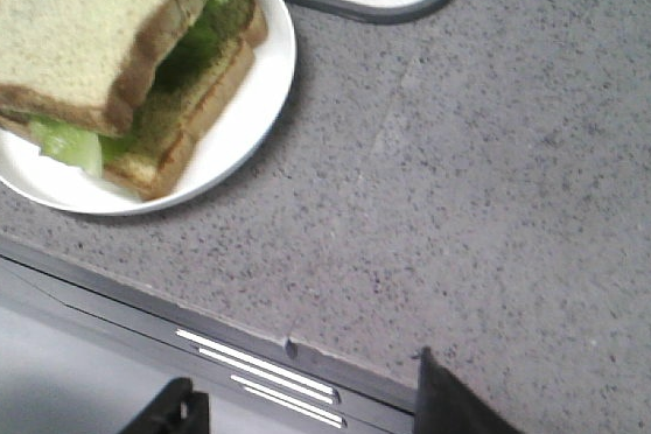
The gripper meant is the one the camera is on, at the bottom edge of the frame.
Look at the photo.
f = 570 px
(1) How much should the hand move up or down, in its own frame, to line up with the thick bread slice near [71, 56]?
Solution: Up by 6cm
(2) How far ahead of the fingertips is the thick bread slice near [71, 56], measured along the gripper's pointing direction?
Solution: 18cm
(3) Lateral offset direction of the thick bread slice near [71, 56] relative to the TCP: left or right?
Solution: Left
